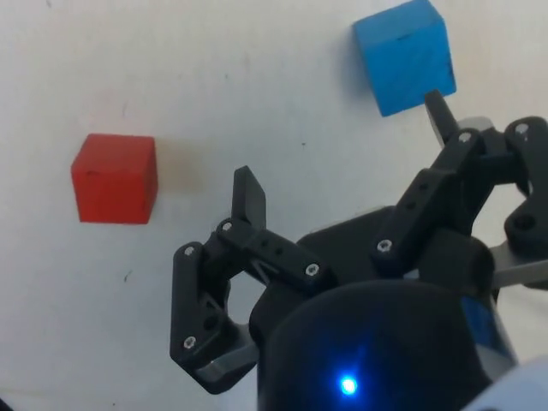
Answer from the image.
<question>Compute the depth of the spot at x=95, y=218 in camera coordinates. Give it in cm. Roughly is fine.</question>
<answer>39 centimeters.</answer>
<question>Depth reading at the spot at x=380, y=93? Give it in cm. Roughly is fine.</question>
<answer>33 centimeters.</answer>
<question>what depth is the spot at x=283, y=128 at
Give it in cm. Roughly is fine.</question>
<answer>40 centimeters.</answer>
